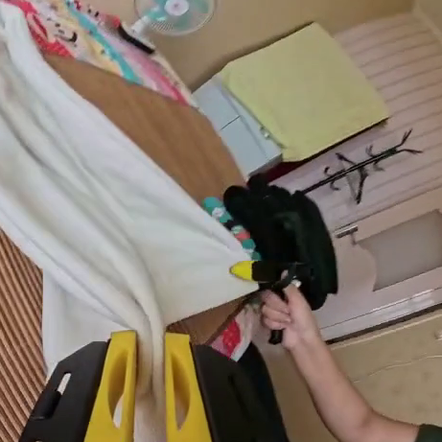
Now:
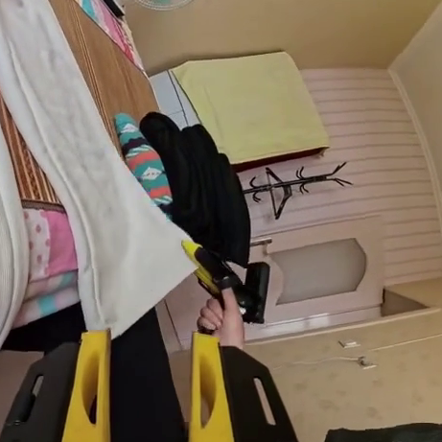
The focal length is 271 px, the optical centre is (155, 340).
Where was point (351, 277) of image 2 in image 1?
[441, 250]
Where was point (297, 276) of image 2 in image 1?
[388, 259]
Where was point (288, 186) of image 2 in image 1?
[362, 167]
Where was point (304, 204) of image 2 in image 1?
[380, 182]
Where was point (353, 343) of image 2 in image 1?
out of view
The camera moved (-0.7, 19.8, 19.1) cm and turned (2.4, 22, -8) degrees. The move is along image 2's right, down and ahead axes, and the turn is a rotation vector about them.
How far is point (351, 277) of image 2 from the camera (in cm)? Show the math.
Same point in image 1: (441, 250)
Lens distortion: too large to triangulate
Depth by eye: about 211.5 cm
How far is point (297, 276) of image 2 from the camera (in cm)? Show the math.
Same point in image 1: (388, 259)
Lens distortion: too large to triangulate
Depth by eye: about 224.8 cm
